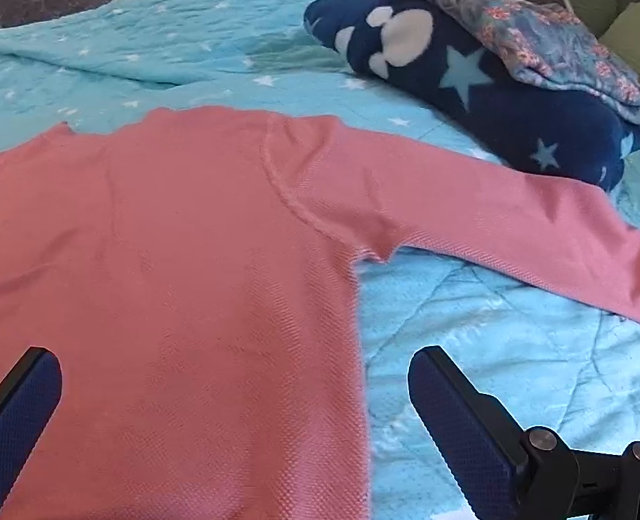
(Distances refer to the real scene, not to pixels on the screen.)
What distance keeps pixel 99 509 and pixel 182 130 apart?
280 millimetres

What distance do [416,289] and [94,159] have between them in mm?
263

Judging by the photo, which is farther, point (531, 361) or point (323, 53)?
point (323, 53)

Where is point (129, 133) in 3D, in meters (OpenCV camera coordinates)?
(-0.160, -0.107, 0.323)

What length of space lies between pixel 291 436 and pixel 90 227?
18.6 centimetres

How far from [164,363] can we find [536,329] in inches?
7.31

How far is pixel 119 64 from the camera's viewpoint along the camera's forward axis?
595 mm

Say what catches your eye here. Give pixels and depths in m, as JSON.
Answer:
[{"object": "dark blue star blanket", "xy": [473, 84], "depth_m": 0.317}]

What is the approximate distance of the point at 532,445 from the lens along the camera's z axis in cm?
7.1

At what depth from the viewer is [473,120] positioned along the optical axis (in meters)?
0.34

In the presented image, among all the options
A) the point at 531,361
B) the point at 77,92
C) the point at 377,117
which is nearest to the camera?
the point at 531,361

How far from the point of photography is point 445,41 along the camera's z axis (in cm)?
33.0

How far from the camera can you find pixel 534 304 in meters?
0.21

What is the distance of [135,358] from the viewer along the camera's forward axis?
0.576ft

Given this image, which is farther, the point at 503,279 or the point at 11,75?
the point at 11,75

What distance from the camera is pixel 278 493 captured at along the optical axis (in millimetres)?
134

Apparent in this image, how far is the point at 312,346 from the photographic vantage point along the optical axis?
18.0cm

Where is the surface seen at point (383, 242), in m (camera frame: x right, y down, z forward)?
(0.033, -0.008, 0.218)
